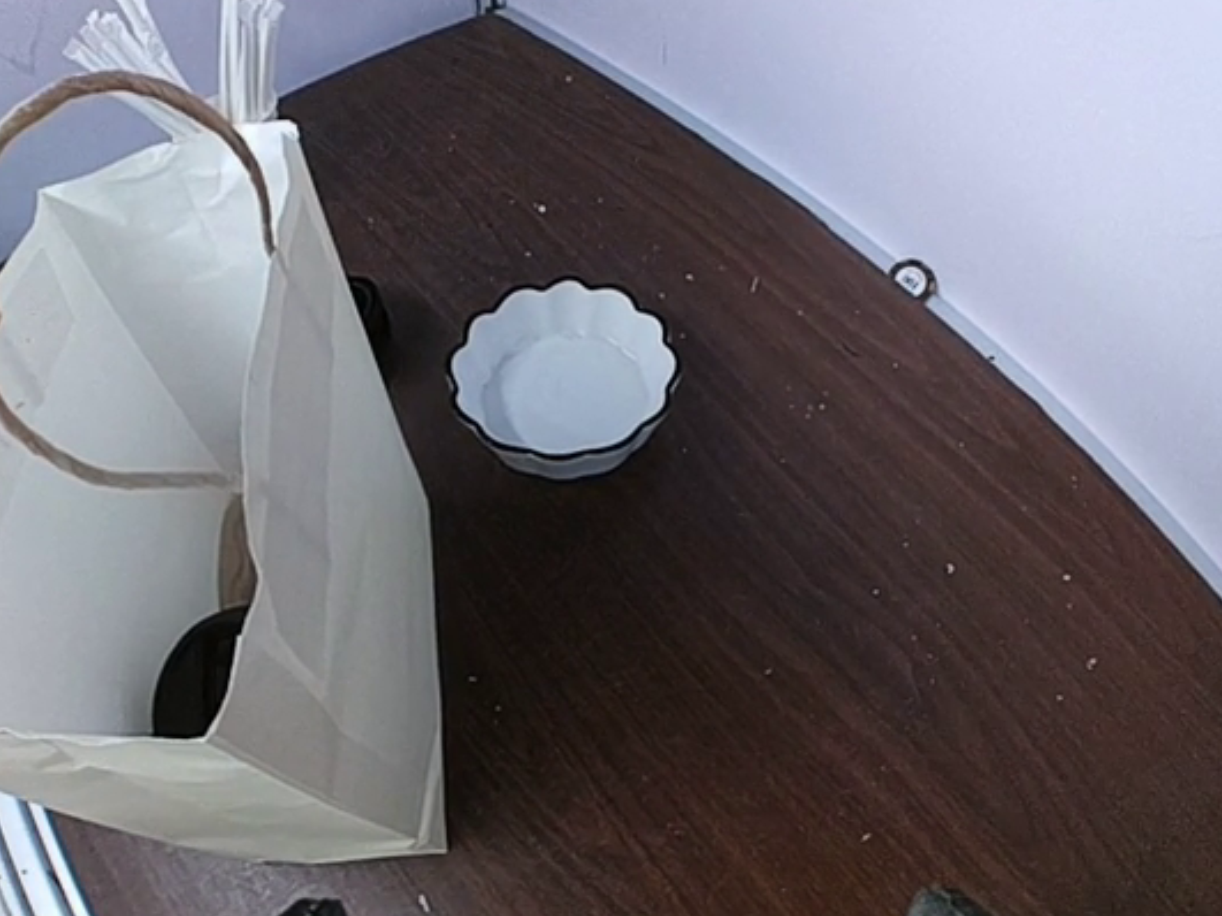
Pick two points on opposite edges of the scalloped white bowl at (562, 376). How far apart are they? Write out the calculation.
True span: about 12.9 cm
Opposite edges: (492, 447), (633, 306)
Span in pixels = sqrt((633 - 492)^2 + (447 - 306)^2) = 199 px
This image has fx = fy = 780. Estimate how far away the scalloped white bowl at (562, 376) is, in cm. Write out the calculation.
Depth = focal length * true span / span in pixels = 780 * 12.9 / 199 = 50.6 cm
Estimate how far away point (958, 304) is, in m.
0.567
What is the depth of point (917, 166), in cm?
52.0
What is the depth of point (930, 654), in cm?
42.7
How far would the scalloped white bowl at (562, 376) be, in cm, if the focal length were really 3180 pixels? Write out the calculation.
Depth = focal length * true span / span in pixels = 3180 * 12.9 / 199 = 206.1 cm
